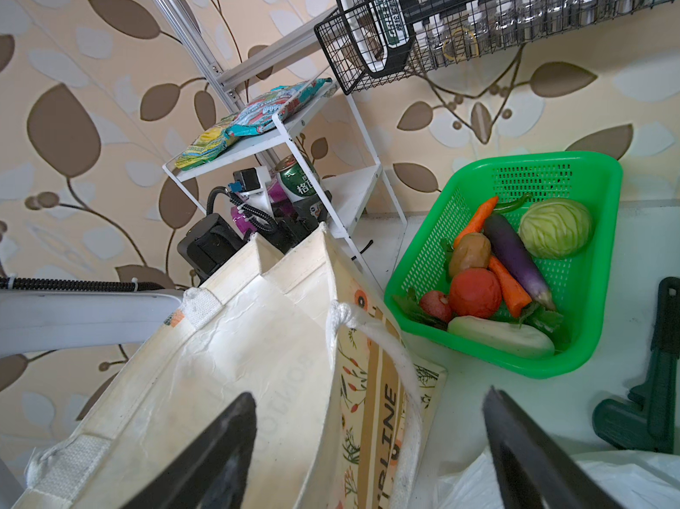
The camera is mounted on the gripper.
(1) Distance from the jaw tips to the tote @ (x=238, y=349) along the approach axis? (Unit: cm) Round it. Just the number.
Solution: 19
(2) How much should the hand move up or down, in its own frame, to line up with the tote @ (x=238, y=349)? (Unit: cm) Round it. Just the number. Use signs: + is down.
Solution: 17
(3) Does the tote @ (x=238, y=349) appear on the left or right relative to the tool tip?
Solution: left
